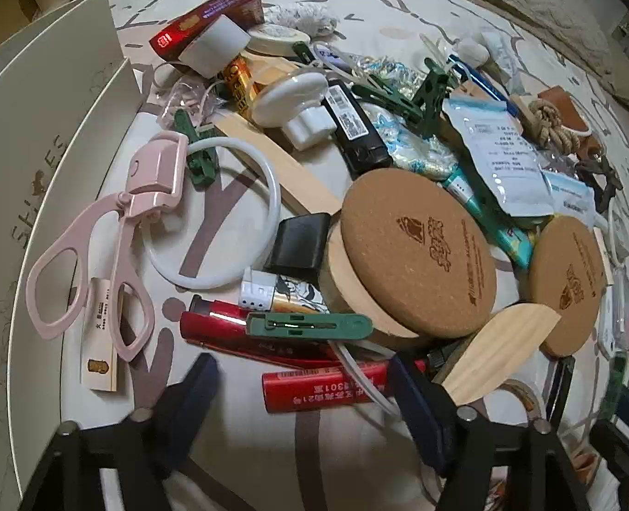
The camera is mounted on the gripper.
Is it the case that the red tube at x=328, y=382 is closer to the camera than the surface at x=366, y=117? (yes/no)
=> yes
